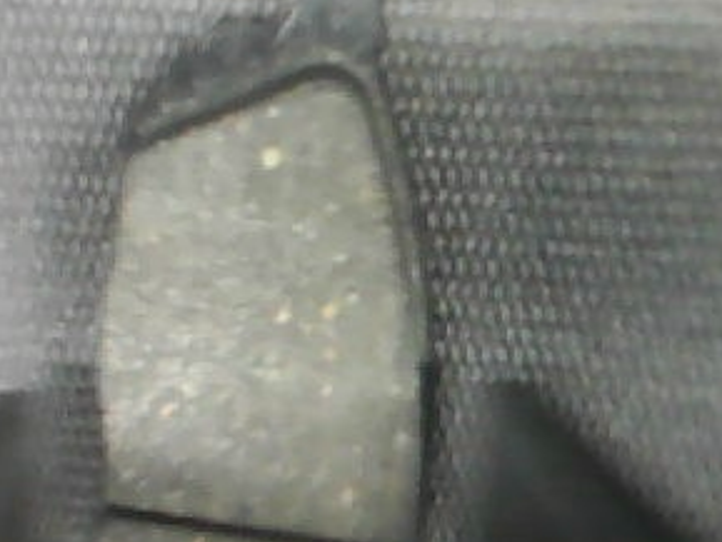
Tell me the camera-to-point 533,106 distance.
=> 134 mm
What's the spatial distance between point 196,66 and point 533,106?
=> 37 mm
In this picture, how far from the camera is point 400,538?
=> 125 mm
